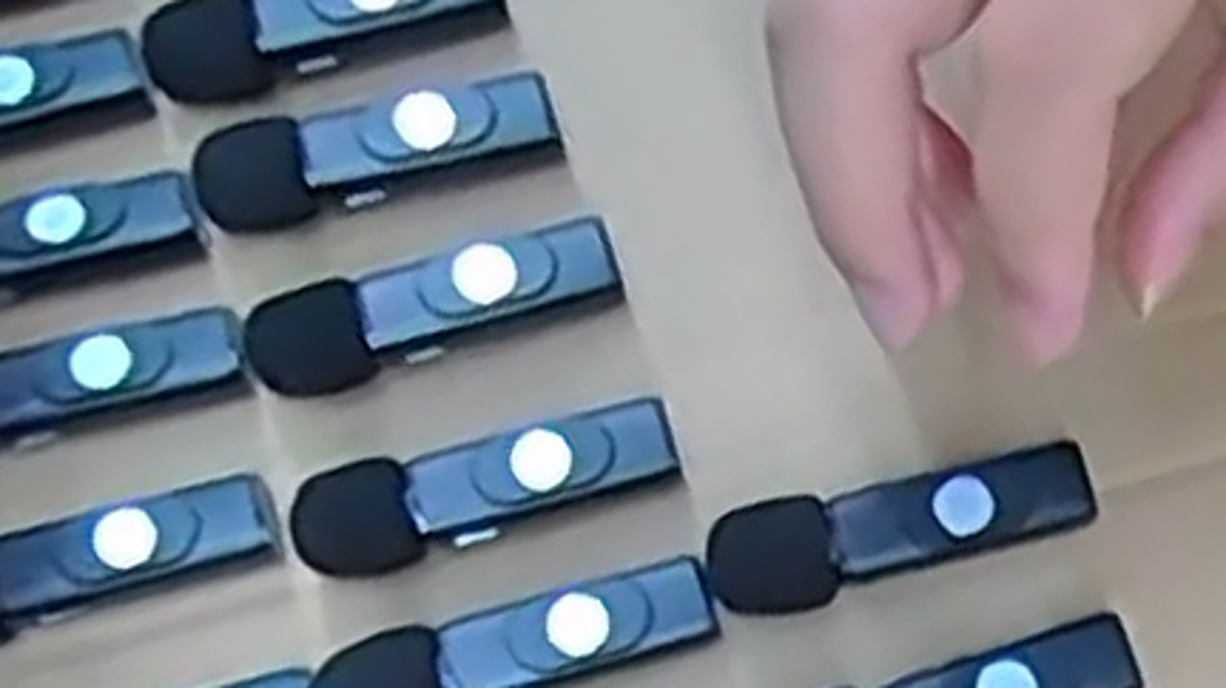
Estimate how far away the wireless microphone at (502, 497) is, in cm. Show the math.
Edge pixels: (289, 535), (676, 446)
True span parallel to the image plane ≈ 6.9 cm
Span in the image = √((676 - 289)² + (535 - 446)²) = 397 px
Focal length ≈ 1890 px
Depth = focal length · true span / span in the image = 1890 · 6.9 / 397 = 32.8 cm
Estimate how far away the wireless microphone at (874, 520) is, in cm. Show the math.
Edge pixels: (705, 577), (1089, 480)
True span parallel to the image plane ≈ 6.8 cm
Span in the image = √((1089 - 705)² + (577 - 480)²) = 396 px
Depth = focal length · true span / span in the image = 1890 · 6.8 / 396 = 32.5 cm
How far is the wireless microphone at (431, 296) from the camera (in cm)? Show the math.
Edge pixels: (248, 366), (612, 245)
True span parallel to the image plane ≈ 6.8 cm
Span in the image = √((612 - 248)² + (366 - 245)²) = 384 px
Depth = focal length · true span / span in the image = 1890 · 6.8 / 384 = 33.5 cm
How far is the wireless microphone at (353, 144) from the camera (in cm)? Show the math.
Edge pixels: (194, 195), (548, 97)
True span parallel to the image plane ≈ 6.6 cm
Span in the image = √((548 - 194)² + (195 - 97)²) = 367 px
Depth = focal length · true span / span in the image = 1890 · 6.6 / 367 = 34.0 cm
